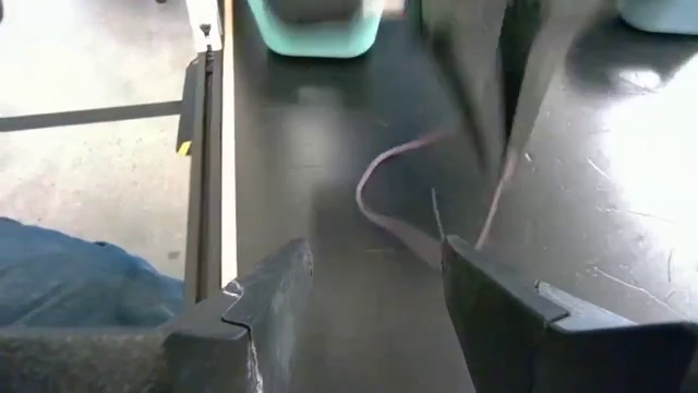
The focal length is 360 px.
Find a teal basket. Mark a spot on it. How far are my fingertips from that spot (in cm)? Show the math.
Where the fingertips would meet: pixel (383, 257), depth ≈ 10.9 cm
Teal basket: pixel (340, 39), depth ≈ 25.8 cm
Ahead = object depth - fingertip depth = 25.8 - 10.9 = 14.9 cm
Right of the fingertips ≈ -1.6 cm
Down from the fingertips ≈ -13.2 cm
Straight-line distance = √(ahead² + right² + down²) = √(14.9² + (-1.6)² + (-13.2)²) = 20.0 cm
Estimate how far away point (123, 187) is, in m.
1.04
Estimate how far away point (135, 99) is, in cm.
121.8
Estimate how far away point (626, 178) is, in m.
0.22
